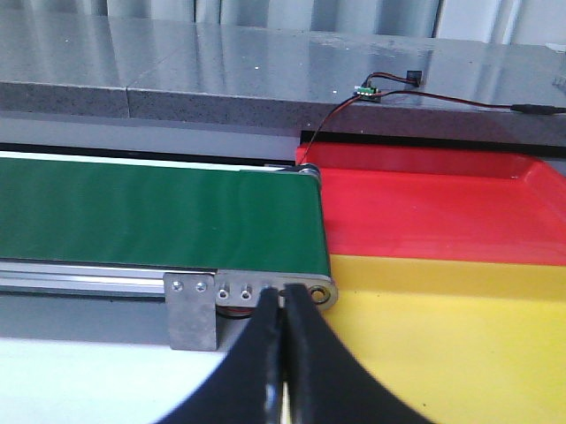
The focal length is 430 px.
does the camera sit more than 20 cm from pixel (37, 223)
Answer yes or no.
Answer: yes
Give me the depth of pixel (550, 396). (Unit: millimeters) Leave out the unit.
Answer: 294
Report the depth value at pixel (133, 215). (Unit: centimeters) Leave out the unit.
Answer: 33.9
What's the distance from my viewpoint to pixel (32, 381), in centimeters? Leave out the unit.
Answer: 28.8
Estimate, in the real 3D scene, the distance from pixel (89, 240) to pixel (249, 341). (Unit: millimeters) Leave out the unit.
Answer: 256
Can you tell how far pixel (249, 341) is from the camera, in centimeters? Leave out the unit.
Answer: 8.5
